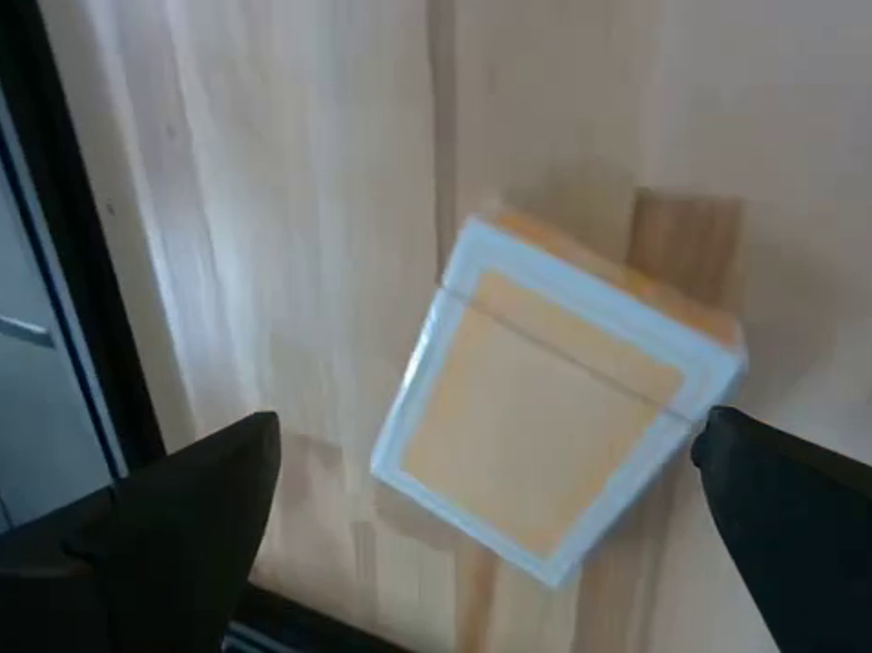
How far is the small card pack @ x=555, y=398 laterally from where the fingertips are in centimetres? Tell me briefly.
From here, 1.9 cm right.
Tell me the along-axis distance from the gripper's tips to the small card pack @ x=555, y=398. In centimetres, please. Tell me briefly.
Estimated 3.3 cm.
